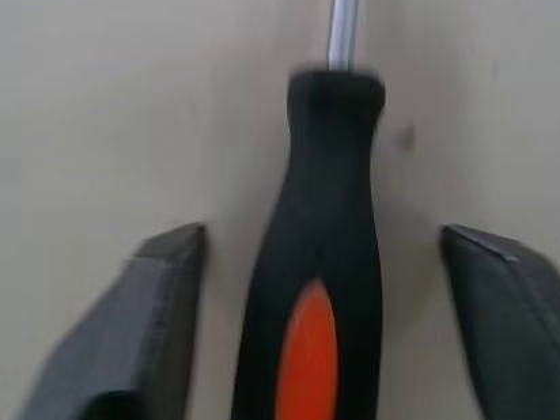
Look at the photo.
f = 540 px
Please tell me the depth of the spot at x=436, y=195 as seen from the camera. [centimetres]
10.3 cm.
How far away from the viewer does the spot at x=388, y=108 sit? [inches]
4.1 in.
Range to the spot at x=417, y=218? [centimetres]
10.3 cm.
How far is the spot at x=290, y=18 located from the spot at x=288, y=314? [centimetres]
5.8 cm.
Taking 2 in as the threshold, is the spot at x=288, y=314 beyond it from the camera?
Yes.
